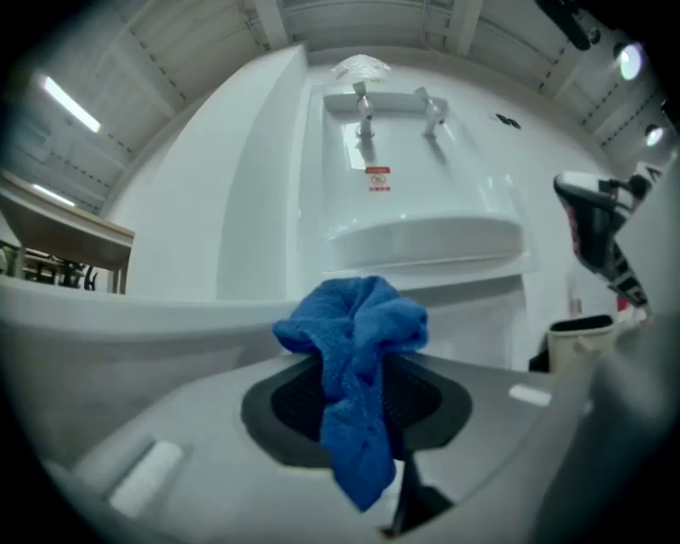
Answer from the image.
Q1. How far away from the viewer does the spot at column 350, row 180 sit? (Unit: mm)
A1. 198 mm

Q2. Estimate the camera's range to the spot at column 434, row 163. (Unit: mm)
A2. 198 mm

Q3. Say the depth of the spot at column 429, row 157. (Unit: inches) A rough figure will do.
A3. 8 in

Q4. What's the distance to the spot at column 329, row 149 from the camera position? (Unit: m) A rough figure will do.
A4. 0.20 m

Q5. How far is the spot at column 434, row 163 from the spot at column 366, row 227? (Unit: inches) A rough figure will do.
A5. 7 in

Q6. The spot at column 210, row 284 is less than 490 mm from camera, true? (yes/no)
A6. Yes

